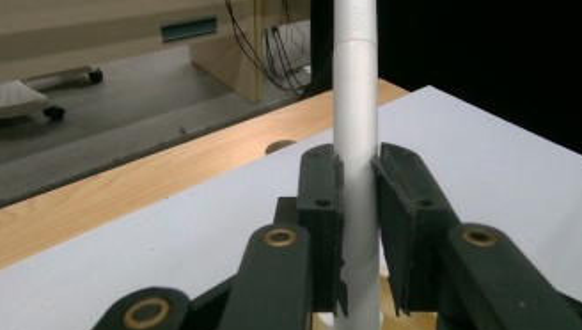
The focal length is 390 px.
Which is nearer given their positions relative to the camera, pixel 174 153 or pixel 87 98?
pixel 174 153

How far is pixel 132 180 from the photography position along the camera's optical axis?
0.399 m

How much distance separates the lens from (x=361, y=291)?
0.294 feet

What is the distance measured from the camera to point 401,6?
1.084 meters

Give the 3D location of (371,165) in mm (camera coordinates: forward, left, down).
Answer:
(96, -20, 0)

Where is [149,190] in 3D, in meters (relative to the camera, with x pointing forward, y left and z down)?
(0.388, 0.137, 0.025)

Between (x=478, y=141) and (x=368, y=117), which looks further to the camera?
(x=478, y=141)

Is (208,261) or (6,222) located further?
(6,222)

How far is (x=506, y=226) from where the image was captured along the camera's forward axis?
0.332 m

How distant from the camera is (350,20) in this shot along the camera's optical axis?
0.115 m

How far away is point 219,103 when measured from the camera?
5.727ft

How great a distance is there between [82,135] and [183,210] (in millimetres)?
1370

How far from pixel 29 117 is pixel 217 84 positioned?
0.771 m

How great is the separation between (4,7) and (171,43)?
0.472 metres

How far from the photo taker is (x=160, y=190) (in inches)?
15.32

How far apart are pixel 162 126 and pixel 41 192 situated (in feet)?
1.554

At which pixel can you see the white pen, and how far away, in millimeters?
(355, 77), 100 millimeters

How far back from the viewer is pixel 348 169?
97mm
